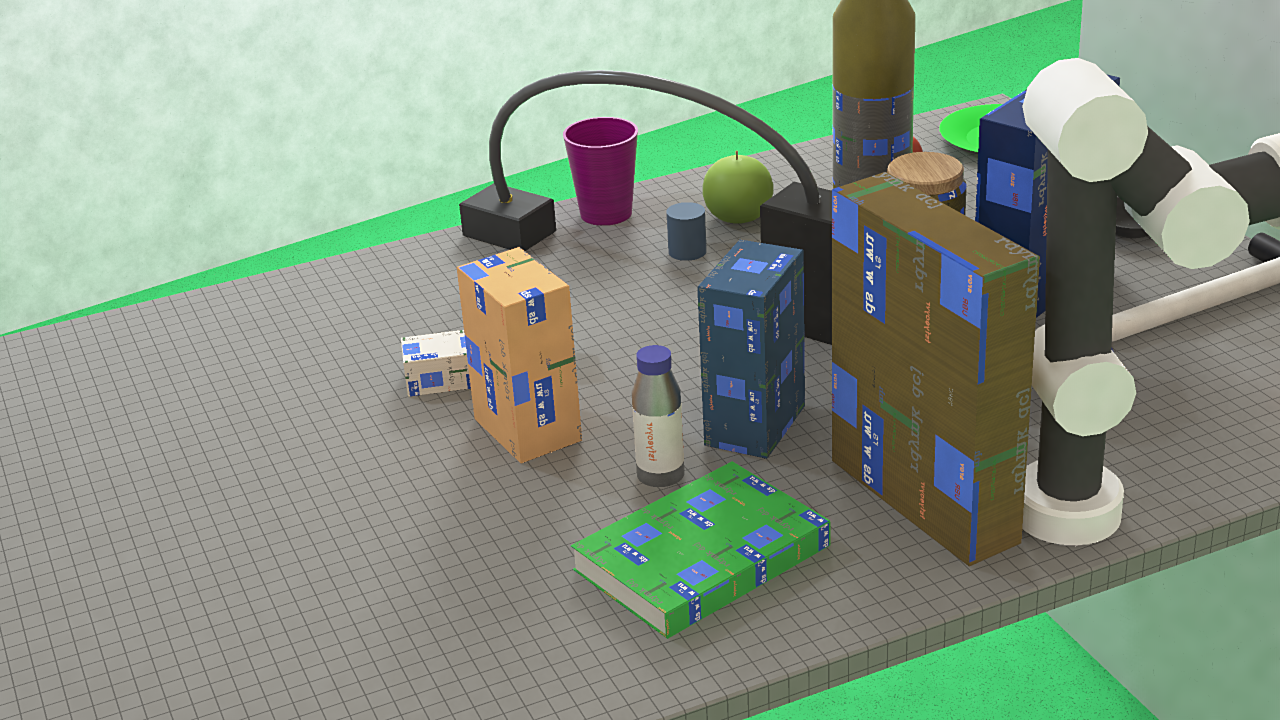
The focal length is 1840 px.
Depth of the book seen at (x=700, y=548) from the viewer, in feet? Just the number.
=> 5.0
Which one is closer to the lens, the cup seen at (x=602, y=167) or the box seen at (x=520, y=353), in this image?
=> box
Distance, the book seen at (x=700, y=548) to the cup seen at (x=602, y=167), in feet? Just the number.
=> 2.1
I'm trying to tell which is farther from the camera, the surface at (x=1160, y=263) or the surface at (x=361, y=49).
=> surface at (x=361, y=49)
What's the distance from my viewpoint to the surface at (x=925, y=70), in feet? Just the number.
=> 15.5
Which is further into the scene, the surface at (x=558, y=307) or the surface at (x=575, y=327)?
=> surface at (x=575, y=327)
Find the distance between the surface at (x=571, y=688) and the camera. Give it in feet. Just the number.
=> 4.6
